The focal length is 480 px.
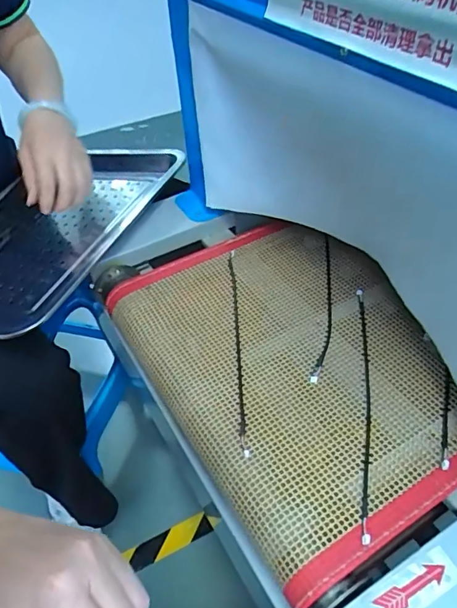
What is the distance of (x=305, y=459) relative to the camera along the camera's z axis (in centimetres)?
42.0

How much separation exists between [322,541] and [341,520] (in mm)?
22

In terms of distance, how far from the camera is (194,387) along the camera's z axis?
1.599 feet

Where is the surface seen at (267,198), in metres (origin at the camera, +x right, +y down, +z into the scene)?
(0.046, -0.127, 0.578)

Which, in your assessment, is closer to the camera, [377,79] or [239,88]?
[377,79]

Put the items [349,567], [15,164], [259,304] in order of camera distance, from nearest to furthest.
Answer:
[349,567] → [259,304] → [15,164]

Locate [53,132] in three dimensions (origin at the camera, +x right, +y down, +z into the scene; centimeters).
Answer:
(-22.5, -22.1, 61.6)

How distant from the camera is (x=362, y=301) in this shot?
0.550 meters

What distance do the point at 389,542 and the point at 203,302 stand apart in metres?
0.311

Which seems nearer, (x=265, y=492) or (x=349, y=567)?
(x=349, y=567)

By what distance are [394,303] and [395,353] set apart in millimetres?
63

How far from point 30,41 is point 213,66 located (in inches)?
16.56

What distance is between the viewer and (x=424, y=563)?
0.346 m

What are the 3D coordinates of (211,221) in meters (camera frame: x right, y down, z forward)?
(-0.023, -0.113, 0.658)

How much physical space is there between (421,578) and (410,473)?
87 millimetres

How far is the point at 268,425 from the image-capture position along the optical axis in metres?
0.445

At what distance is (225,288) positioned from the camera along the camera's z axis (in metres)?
0.577

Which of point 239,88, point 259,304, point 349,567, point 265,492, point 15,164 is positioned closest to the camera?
point 349,567

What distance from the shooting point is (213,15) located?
1.624ft

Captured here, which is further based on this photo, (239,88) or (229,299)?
(229,299)

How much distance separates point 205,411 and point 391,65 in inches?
12.95

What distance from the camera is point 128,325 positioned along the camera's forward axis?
21.79 inches

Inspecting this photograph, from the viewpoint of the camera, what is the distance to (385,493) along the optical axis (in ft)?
1.303
